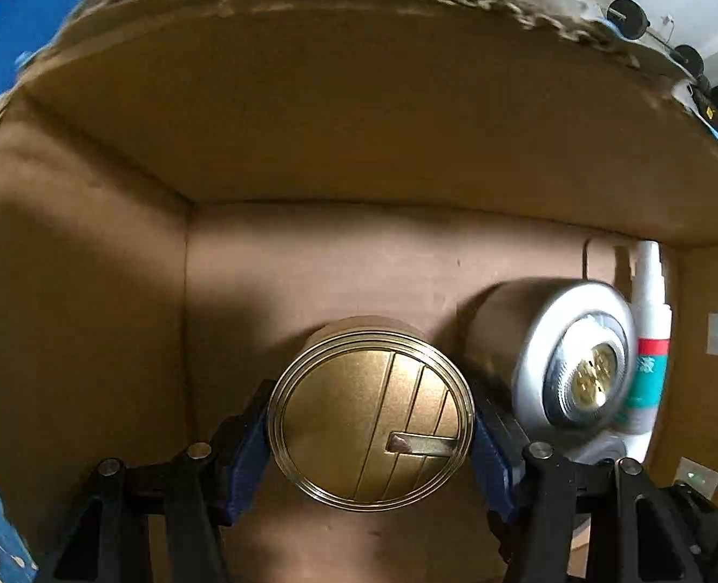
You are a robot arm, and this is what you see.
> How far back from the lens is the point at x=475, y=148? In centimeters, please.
Looks like 8.0 cm.
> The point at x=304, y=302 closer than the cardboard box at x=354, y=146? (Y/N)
N
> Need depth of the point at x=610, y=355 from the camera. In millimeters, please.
The depth is 96 mm.
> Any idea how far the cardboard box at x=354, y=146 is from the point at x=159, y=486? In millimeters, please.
~103 mm
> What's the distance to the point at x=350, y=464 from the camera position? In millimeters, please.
Roughly 96 mm.
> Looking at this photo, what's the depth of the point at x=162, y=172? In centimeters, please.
Around 9.1 cm.
